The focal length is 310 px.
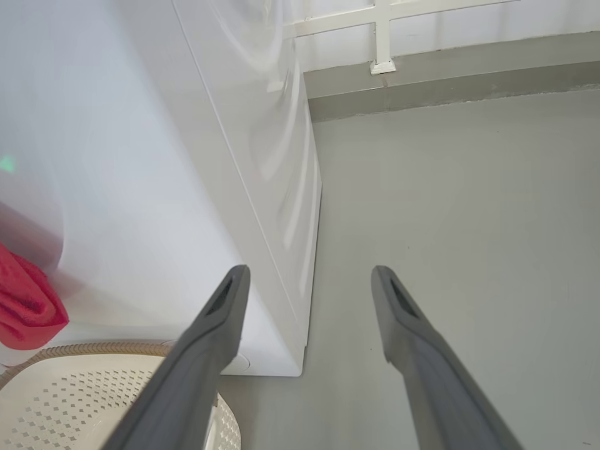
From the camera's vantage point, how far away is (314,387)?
380mm

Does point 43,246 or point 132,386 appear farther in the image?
point 132,386

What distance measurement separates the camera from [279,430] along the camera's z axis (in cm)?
35.4

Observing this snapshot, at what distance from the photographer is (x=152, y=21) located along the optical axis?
13.1cm

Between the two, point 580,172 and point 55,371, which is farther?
point 580,172

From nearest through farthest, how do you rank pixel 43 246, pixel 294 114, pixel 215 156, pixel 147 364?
pixel 215 156 → pixel 43 246 → pixel 147 364 → pixel 294 114

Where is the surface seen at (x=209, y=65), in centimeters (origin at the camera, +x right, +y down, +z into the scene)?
(-5.4, -9.5, 18.1)

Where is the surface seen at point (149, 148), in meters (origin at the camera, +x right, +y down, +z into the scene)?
(-0.075, -0.038, 0.150)

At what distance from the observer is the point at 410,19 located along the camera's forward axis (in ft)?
2.88

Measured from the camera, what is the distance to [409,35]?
90.9cm

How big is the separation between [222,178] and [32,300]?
17.9 cm

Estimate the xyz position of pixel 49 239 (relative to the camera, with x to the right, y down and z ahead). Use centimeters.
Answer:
(-20.1, 1.2, 23.9)

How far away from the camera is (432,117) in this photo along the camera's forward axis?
778mm

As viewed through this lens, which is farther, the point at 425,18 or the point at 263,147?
the point at 425,18

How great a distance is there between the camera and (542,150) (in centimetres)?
60.8

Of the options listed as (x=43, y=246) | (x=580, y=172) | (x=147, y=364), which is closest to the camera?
(x=43, y=246)

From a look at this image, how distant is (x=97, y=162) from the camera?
0.16m

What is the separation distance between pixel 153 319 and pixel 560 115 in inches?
35.41

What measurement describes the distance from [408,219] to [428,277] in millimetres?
128

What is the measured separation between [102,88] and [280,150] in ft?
0.69

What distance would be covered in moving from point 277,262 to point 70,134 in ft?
0.63

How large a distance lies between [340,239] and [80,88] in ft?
1.50

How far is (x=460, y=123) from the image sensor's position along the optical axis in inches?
28.98
